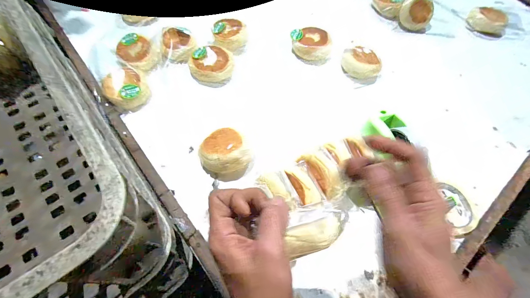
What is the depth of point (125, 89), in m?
0.52
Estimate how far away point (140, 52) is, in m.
0.57
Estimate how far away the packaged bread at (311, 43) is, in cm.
63.7
